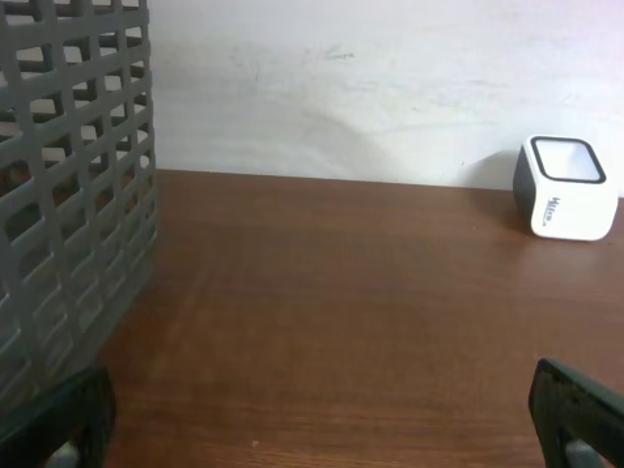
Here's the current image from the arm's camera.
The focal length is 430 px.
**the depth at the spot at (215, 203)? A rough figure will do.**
0.56 metres.

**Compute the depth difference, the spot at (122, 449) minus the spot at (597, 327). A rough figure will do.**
-0.10 metres.

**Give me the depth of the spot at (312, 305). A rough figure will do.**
0.38 metres.

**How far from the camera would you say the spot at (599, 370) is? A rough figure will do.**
0.32 metres.

